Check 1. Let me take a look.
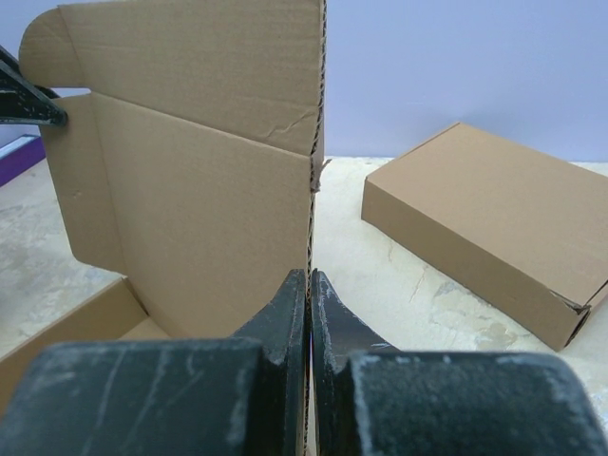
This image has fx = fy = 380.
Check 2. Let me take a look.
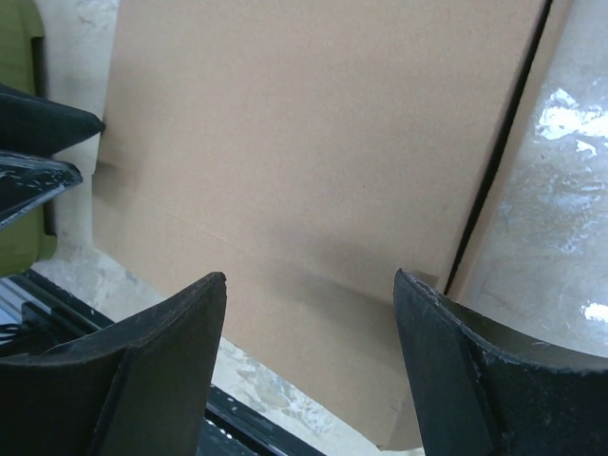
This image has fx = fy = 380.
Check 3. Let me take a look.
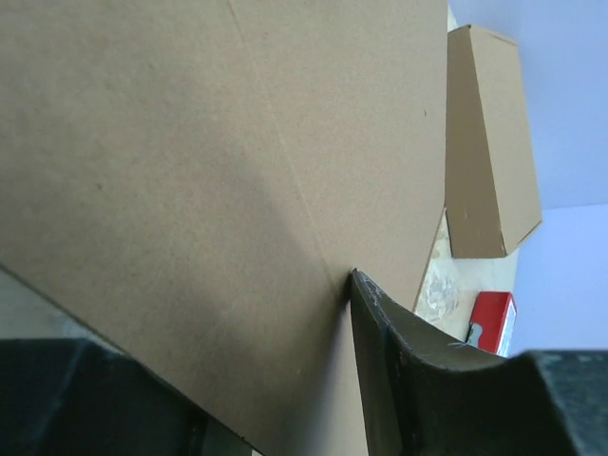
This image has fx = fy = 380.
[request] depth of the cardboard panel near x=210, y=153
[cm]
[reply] 7.4cm
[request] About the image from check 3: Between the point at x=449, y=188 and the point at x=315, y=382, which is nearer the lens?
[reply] the point at x=315, y=382
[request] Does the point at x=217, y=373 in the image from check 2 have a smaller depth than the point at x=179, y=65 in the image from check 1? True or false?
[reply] false
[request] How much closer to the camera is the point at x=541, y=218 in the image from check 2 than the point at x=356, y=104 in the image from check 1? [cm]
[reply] 34.3cm
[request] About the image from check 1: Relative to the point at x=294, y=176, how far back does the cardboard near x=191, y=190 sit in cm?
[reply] 6.7cm
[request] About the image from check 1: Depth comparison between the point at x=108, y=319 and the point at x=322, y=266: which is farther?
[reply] the point at x=322, y=266
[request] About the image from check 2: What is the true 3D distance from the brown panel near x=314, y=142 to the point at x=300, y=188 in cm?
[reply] 2.3cm
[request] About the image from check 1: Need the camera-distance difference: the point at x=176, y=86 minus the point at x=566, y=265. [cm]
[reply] -13.9cm
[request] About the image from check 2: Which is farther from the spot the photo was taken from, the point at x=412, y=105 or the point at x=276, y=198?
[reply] the point at x=276, y=198
